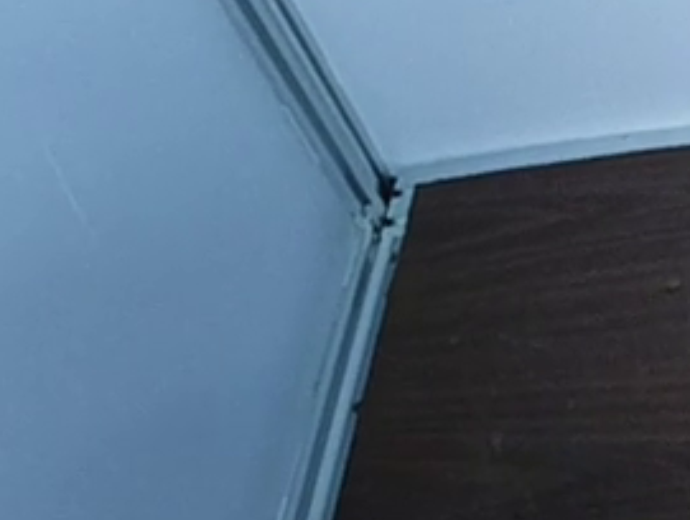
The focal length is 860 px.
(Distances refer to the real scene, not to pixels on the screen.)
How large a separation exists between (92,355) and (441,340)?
0.689 ft

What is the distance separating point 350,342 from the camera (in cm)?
55.1

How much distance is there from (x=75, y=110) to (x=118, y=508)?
193 millimetres

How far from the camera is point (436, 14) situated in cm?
54.2

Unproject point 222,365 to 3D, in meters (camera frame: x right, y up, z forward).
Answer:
(-0.069, -0.059, 0.480)

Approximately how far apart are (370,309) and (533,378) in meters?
0.133

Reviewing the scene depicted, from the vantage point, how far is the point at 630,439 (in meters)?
0.404

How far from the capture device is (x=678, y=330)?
17.12 inches

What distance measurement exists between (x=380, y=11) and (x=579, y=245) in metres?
0.200

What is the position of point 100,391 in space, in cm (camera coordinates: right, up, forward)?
(-11.7, -6.0, 39.5)

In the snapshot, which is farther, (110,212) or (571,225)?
(571,225)

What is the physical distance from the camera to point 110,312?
1.348 feet

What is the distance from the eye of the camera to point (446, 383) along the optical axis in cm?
48.2

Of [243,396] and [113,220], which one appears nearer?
[113,220]

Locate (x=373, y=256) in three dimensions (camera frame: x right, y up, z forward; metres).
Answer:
(0.020, 0.003, 0.601)

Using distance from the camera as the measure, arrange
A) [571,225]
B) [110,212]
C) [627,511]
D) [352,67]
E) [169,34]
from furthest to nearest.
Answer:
[352,67]
[571,225]
[169,34]
[110,212]
[627,511]

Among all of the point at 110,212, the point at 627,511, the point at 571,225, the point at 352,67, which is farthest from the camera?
the point at 352,67

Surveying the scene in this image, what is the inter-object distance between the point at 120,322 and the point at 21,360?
0.067m

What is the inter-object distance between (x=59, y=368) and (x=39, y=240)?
2.29 inches

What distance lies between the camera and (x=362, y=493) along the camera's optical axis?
0.458 m

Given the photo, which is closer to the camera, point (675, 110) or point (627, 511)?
point (627, 511)

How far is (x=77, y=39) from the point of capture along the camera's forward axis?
41.2cm

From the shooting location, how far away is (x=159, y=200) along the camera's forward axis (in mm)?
455
